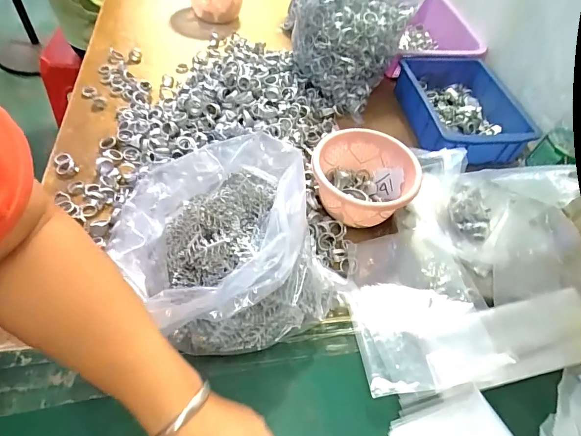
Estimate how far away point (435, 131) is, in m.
0.655
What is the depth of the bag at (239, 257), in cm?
39.7
